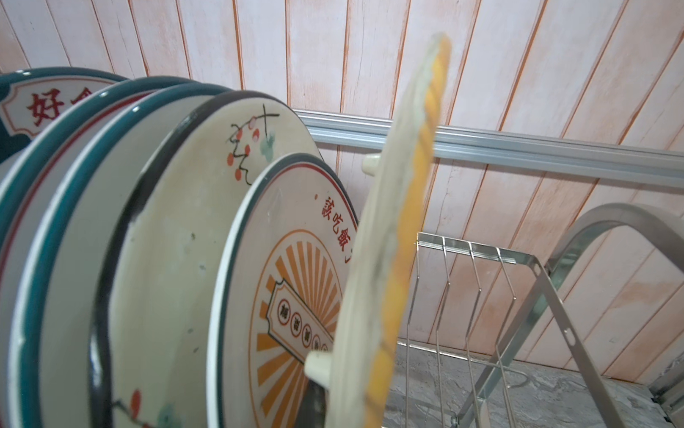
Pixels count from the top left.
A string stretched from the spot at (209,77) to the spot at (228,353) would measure 40.7 cm.
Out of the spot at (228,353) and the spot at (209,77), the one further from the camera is the spot at (209,77).
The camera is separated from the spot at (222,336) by 7.9 cm.
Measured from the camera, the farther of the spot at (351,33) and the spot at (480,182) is the spot at (480,182).
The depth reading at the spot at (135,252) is 7.2 cm.
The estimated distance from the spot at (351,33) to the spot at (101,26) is 33.5 cm.
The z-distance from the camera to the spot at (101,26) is 37.8 cm.
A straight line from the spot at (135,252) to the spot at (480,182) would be 42.7 cm long.
